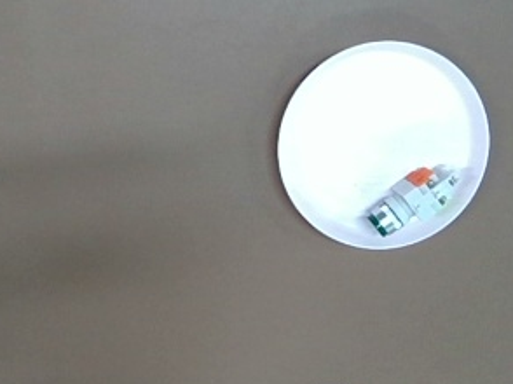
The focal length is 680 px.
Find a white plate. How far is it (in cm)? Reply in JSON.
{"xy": [383, 110], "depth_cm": 59.7}
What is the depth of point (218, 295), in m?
0.635
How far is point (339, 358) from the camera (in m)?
0.642
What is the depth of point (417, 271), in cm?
62.5
